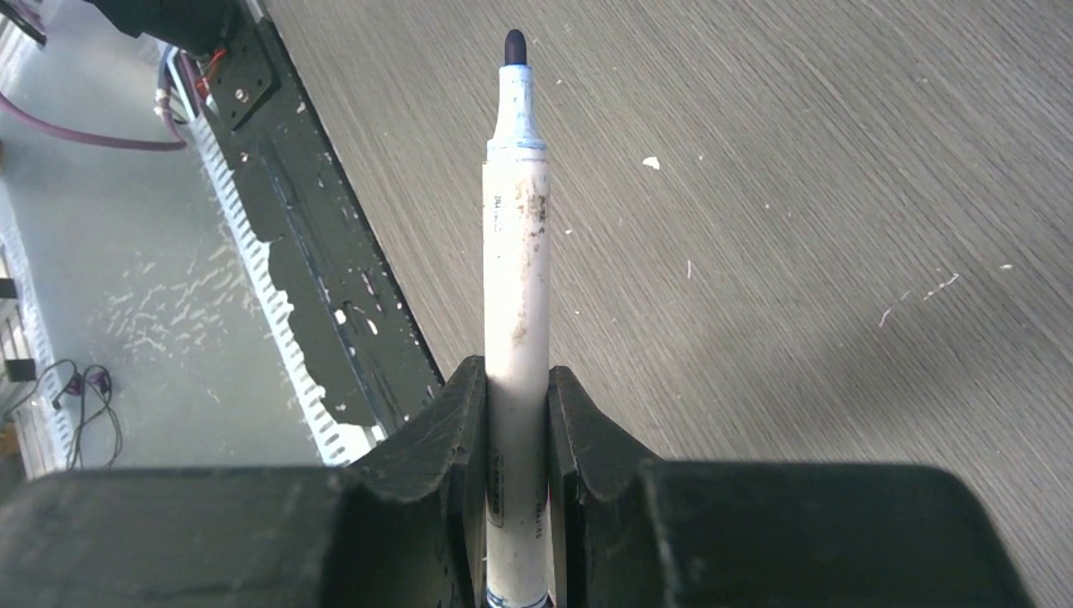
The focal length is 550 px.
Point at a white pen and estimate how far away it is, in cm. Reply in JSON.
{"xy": [515, 167], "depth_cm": 11.2}
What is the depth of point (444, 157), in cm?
38.0
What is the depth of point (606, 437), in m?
0.09
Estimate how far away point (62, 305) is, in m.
0.62
